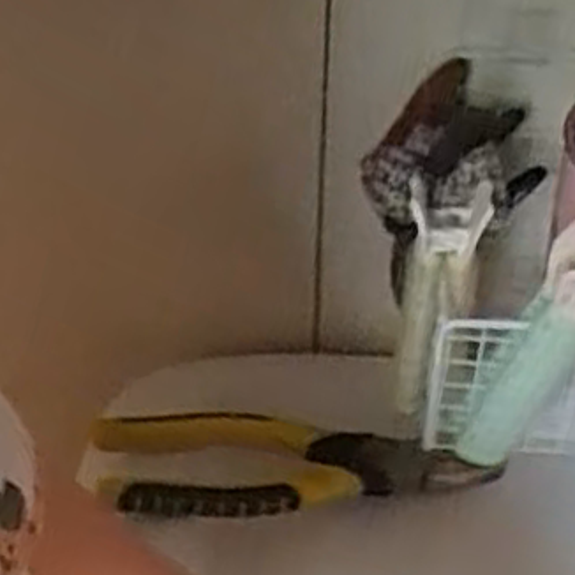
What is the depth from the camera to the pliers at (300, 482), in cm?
55.8
